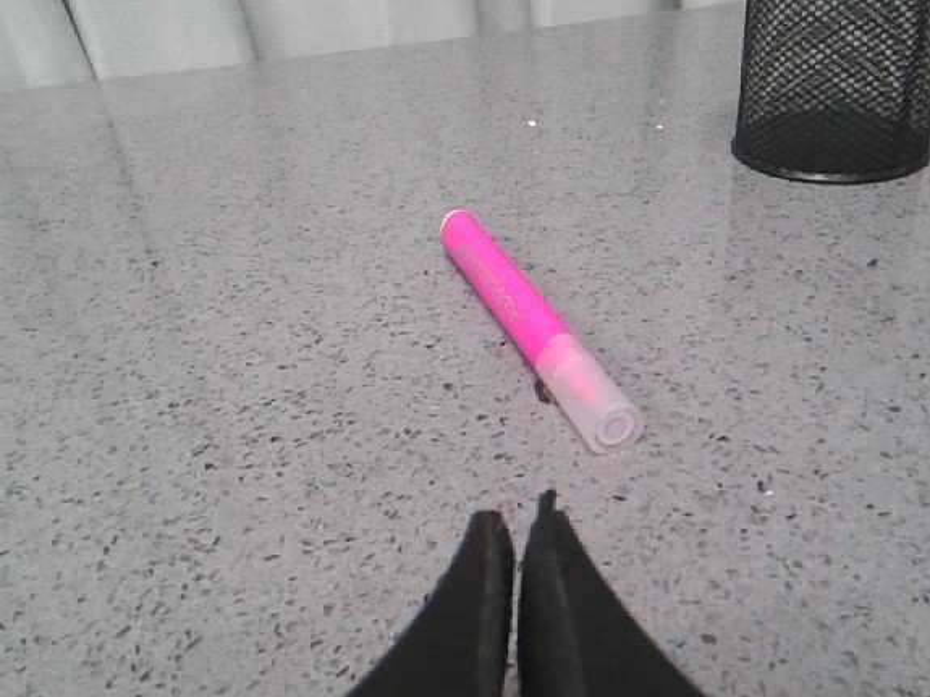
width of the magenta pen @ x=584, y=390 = 0.6 inches
